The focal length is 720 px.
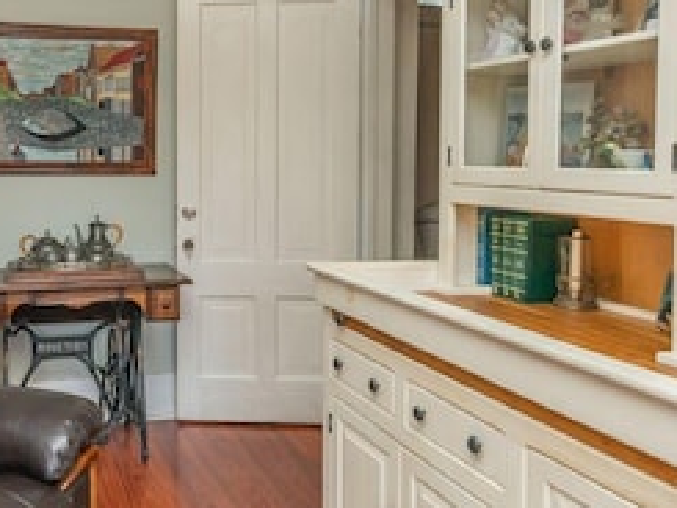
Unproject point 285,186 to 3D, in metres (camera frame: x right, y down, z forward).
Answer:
(-0.27, -0.32, 3.40)

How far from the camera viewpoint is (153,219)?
342 cm

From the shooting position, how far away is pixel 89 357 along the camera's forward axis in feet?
9.92

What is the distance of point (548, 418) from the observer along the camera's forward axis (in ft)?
4.78

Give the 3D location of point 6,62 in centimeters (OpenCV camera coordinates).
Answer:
(-151, -88, 299)

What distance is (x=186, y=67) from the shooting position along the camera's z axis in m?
3.22

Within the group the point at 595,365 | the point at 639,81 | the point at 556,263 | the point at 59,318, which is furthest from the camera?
the point at 59,318

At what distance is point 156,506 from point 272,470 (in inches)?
21.8

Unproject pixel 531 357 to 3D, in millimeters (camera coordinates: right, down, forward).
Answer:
(314, 172, 1447)

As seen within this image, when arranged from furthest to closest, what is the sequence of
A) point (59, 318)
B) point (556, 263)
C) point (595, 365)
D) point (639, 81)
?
point (59, 318), point (556, 263), point (639, 81), point (595, 365)

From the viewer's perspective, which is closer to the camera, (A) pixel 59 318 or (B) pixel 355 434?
(B) pixel 355 434

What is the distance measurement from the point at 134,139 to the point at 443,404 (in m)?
2.15

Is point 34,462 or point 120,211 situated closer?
point 34,462

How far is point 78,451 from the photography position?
1731 millimetres

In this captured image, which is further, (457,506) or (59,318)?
(59,318)

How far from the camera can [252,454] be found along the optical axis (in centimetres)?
319

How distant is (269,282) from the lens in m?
3.44

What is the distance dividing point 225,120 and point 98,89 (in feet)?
2.04

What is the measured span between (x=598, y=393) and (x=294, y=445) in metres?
2.18

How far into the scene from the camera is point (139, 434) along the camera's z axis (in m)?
3.22

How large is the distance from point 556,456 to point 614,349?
22cm

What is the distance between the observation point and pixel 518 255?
1.93 metres

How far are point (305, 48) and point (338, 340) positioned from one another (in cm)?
171
